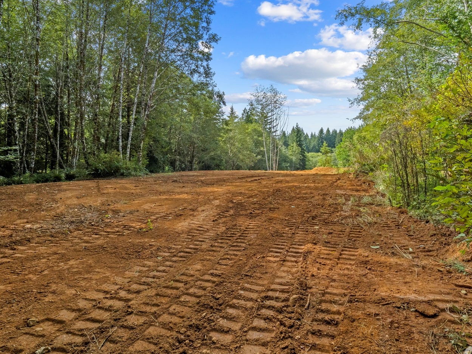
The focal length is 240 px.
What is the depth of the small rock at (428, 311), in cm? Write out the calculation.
Opposite edges: (415, 304), (437, 315)
Actual span ≈ 18.9 cm
Apparent span = √((437 - 415)² + (315 - 304)²) = 25 px
Depth = focal length · actual span / apparent span = 240 · 18.9 / 25 = 181.4 cm
